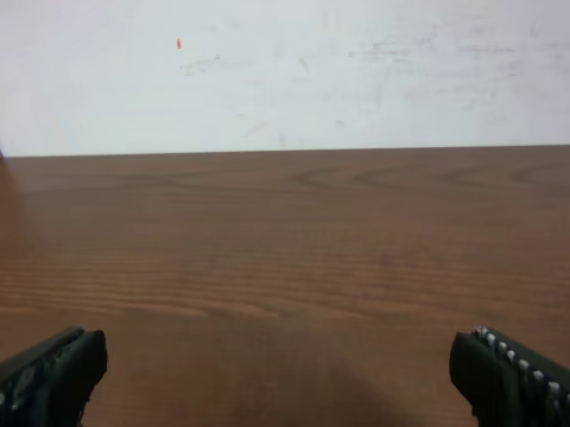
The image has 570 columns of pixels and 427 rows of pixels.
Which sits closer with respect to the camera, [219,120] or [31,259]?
[31,259]

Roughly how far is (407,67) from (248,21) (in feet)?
0.75

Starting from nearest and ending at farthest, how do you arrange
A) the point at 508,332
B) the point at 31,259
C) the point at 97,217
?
the point at 508,332, the point at 31,259, the point at 97,217

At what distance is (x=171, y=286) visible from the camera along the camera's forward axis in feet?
1.18

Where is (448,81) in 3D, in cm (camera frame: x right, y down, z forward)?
(23.2, -18.8, 54.8)

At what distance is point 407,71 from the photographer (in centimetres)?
54.3

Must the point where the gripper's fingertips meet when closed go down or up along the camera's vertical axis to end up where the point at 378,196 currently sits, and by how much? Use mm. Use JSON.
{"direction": "up", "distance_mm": 55}

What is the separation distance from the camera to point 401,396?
25.6 cm

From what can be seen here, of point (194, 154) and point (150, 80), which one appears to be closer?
point (150, 80)

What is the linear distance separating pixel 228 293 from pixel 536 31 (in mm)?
520

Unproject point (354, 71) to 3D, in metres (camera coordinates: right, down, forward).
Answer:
(0.098, -0.201, 0.547)

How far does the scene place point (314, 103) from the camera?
0.57 metres

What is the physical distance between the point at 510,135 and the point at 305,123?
31.0 cm

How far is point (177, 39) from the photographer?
0.54m

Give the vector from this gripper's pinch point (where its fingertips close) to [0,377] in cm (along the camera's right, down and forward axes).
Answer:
(-4.8, -0.5, -2.8)

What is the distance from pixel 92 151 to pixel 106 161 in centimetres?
5.0

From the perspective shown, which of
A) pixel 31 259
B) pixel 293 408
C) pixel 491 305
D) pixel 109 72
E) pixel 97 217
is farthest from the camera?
pixel 109 72

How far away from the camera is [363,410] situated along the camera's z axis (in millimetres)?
249

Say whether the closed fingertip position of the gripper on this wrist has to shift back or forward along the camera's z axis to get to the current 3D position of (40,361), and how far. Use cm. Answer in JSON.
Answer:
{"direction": "back", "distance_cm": 1.9}

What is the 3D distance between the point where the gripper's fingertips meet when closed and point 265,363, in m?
0.20

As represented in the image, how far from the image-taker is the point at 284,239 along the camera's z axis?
0.41 meters

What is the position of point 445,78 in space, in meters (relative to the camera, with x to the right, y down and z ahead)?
(0.227, -0.191, 0.546)

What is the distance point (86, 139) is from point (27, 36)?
16.2cm

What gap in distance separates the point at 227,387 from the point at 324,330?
86mm

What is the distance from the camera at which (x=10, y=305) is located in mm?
346

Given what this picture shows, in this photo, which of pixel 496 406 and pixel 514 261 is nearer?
pixel 496 406

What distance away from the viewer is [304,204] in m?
0.47
